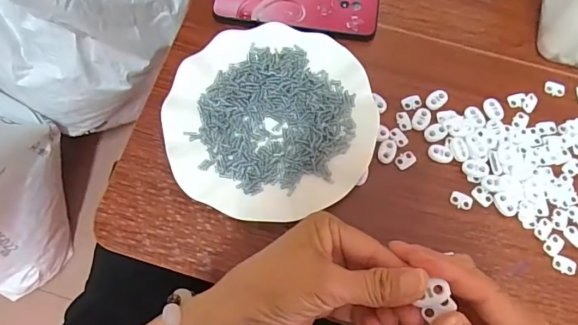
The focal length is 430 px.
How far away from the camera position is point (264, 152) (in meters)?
0.384

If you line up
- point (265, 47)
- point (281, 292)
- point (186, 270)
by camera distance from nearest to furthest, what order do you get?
point (281, 292)
point (186, 270)
point (265, 47)

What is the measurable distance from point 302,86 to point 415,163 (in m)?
0.125

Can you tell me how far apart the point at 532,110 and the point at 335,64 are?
7.60 inches

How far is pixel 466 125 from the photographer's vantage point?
0.394 m

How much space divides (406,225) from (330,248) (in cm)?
13.8

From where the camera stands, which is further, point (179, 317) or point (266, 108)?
point (266, 108)

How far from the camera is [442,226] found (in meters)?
0.374

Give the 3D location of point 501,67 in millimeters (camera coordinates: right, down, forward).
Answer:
(211, -94, 424)

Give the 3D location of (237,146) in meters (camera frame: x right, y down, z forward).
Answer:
(-0.046, -0.014, 0.383)

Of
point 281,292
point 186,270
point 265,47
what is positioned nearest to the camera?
point 281,292

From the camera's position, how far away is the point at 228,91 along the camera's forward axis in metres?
0.391

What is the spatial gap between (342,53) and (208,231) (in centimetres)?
20.6

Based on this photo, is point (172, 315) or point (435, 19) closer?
point (172, 315)

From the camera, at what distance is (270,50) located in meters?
0.407

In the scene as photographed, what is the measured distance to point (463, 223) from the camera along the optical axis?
1.226 ft

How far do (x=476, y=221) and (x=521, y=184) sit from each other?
0.052 metres

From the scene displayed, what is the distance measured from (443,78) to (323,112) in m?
0.130

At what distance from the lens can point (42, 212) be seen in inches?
30.35

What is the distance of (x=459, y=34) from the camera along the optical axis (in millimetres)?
436

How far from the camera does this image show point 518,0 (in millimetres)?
447

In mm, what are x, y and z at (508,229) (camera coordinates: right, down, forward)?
(191, 59, 371)
